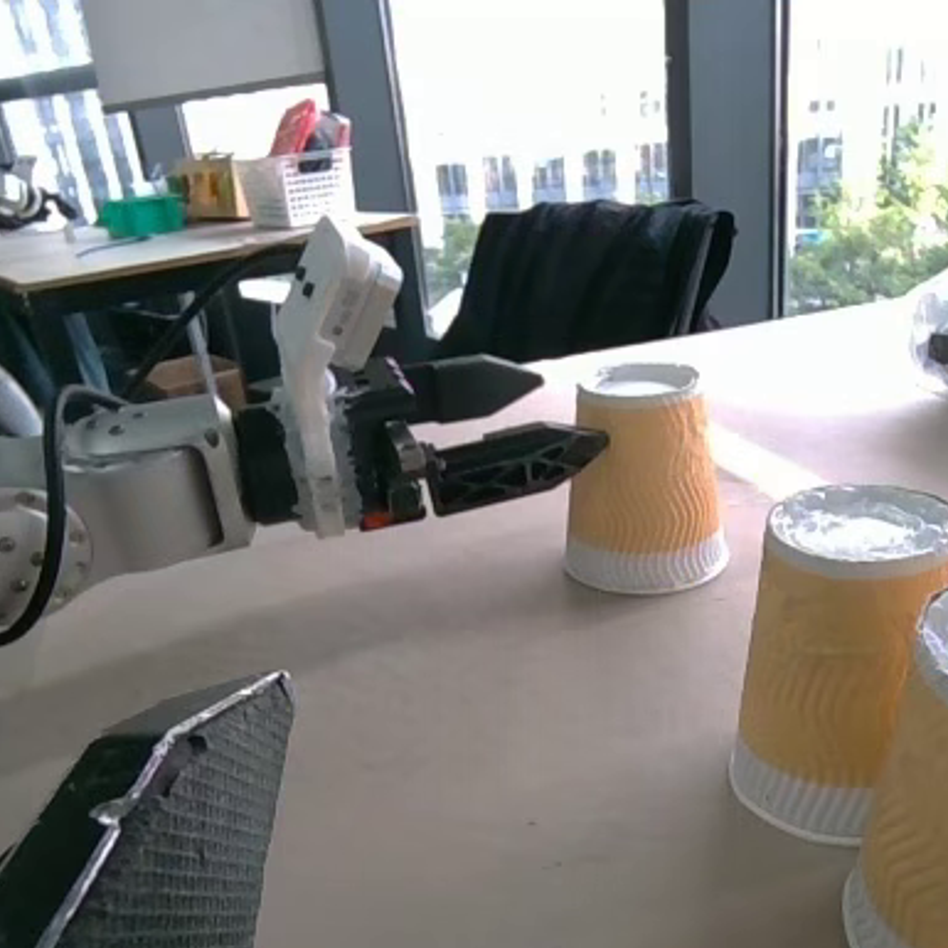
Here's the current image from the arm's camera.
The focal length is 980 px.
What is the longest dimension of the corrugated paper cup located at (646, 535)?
0.094 meters

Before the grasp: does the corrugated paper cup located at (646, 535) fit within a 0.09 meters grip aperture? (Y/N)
Y

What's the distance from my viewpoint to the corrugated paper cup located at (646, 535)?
0.397 meters

